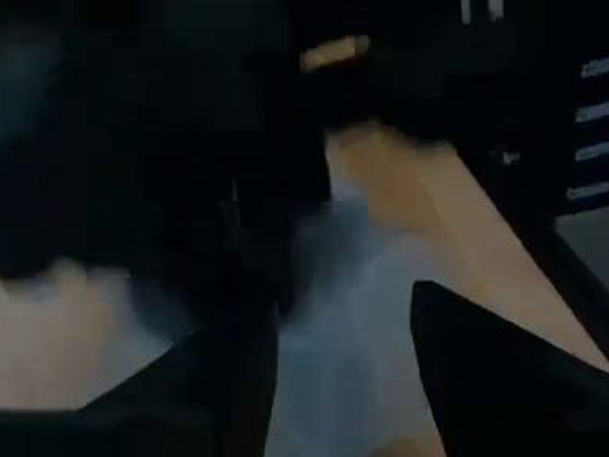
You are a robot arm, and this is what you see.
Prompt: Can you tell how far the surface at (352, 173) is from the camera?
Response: about 15.4 inches

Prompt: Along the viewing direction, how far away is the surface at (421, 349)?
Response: about 3.9 inches

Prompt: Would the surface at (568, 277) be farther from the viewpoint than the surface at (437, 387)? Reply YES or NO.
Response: YES

